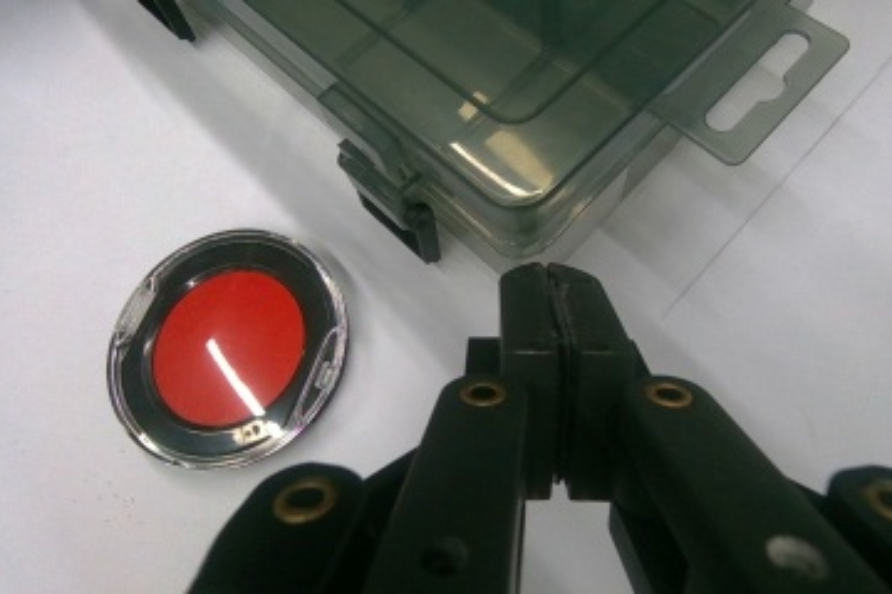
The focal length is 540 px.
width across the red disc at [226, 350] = 40 millimetres
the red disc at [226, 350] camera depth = 134 millimetres
